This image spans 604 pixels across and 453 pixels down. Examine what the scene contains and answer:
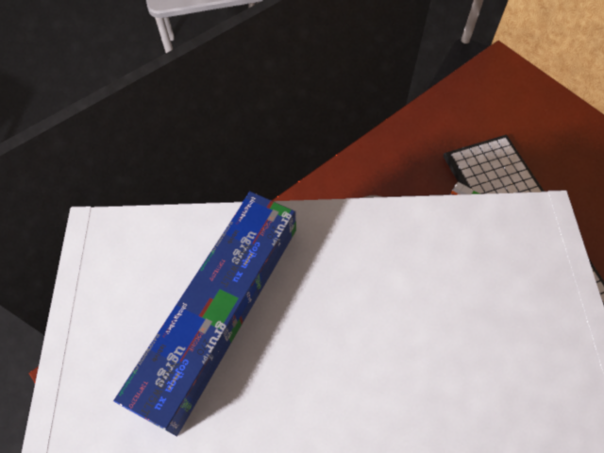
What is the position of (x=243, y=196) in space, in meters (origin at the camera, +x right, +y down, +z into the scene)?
(-0.139, -0.071, 1.277)

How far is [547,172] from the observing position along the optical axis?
948 mm

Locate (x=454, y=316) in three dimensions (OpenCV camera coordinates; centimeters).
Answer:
(12.5, 7.4, 43.0)

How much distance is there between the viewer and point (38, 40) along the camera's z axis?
7.928 ft

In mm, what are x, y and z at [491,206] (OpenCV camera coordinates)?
(174, -19, 480)

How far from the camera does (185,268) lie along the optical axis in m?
0.454

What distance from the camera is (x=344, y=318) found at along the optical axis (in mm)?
431

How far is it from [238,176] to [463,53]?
38.49 inches

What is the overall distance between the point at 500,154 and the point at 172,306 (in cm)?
71.7

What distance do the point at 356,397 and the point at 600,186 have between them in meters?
0.754

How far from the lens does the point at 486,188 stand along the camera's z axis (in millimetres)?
912

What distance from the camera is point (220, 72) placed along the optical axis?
3.027ft

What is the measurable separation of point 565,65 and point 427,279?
0.788 m

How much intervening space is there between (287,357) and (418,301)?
117 mm

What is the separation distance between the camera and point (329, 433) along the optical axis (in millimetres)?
389

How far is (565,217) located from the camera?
47.3cm

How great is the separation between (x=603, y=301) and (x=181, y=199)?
0.800 meters

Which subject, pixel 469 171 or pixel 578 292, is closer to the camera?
pixel 578 292

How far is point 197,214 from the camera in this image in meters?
0.479
